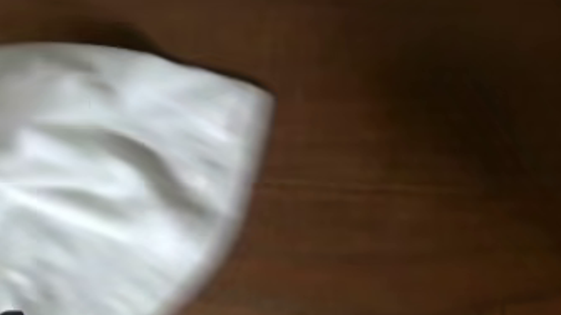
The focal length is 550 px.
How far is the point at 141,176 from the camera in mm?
296

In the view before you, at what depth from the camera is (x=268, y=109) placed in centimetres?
30.7

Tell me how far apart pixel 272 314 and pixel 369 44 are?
0.158 meters

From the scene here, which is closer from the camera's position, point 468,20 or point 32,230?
point 32,230

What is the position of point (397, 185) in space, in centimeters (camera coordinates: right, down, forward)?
(6.2, 1.5, 29.3)

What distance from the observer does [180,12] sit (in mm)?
325

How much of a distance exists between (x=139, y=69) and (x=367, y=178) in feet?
0.469

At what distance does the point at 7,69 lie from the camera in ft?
1.034

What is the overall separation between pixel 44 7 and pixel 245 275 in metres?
0.209

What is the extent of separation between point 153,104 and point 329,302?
0.145m

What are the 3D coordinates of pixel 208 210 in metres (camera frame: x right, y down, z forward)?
(-0.039, 0.028, 0.291)

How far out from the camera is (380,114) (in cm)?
30.2

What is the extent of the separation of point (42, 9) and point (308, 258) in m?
0.225

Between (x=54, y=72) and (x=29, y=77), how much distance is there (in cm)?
1.6

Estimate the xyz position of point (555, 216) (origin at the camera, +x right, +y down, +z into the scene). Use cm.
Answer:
(13.9, 3.0, 28.4)

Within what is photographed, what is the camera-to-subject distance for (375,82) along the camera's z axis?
0.307 m

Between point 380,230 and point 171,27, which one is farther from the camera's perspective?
point 171,27

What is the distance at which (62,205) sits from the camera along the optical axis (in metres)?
0.289

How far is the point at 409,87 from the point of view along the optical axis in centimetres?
30.5

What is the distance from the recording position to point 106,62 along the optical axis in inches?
12.24

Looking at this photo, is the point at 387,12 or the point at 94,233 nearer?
the point at 94,233
